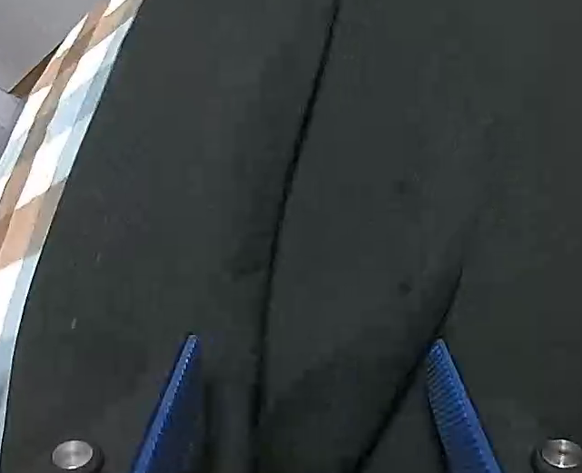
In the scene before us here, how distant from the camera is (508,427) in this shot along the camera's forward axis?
0.089m

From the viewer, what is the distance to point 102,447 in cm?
8.5

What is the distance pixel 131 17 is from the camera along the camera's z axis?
47.1cm

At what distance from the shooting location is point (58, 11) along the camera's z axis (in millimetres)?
2607

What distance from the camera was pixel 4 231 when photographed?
0.438m

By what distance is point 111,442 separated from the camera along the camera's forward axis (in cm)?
8.7

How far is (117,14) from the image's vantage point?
1.678 feet

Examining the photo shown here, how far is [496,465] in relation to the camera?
79 millimetres

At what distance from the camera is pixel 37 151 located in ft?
1.520
